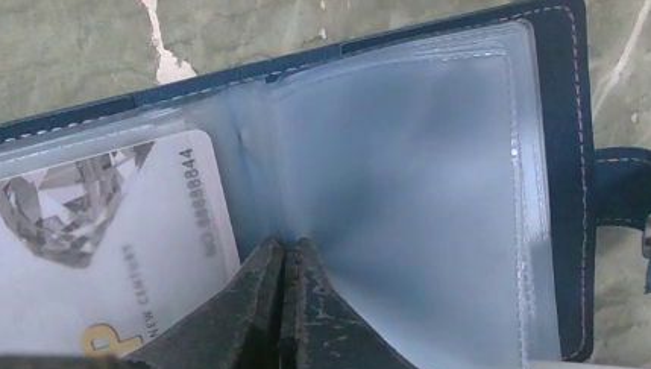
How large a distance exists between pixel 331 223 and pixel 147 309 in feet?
0.142

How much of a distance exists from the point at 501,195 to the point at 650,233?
2.13 inches

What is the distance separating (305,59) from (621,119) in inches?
3.28

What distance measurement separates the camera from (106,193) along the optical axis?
0.129 m

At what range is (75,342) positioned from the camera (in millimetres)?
138

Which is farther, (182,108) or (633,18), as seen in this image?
(633,18)

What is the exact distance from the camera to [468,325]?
15.4 cm

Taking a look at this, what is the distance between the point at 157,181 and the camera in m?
0.131

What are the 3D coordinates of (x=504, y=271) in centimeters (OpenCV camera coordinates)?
(4.1, 2.0, 15.0)

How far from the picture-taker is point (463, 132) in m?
0.136

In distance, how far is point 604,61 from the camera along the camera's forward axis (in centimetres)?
15.8

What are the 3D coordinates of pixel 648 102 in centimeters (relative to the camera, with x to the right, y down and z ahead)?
(8.1, -2.1, 16.5)

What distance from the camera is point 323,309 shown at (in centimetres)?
10.0

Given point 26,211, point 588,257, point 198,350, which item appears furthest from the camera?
point 588,257

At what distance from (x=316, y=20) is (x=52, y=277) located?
0.247ft

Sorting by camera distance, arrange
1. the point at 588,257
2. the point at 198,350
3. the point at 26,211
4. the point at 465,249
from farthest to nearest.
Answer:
1. the point at 588,257
2. the point at 465,249
3. the point at 26,211
4. the point at 198,350

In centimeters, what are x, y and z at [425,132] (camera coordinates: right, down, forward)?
(2.1, -1.1, 13.5)

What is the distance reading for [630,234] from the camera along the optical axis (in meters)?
0.180

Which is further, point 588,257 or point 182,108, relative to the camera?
point 588,257

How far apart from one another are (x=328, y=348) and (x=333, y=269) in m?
0.060

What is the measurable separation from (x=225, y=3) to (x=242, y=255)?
53mm

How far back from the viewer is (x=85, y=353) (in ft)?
0.456

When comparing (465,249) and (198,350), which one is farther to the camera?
(465,249)
